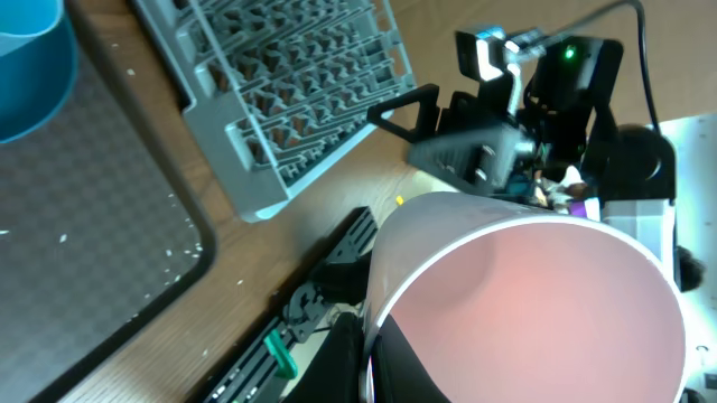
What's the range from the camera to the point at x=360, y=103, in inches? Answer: 29.1 in
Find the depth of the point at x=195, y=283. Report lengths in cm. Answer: 41.6 cm
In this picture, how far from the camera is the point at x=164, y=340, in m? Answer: 0.396 m
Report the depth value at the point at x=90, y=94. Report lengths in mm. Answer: 363 mm
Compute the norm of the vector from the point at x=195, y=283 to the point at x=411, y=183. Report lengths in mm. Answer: 647 mm
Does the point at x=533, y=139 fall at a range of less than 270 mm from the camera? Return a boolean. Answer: false
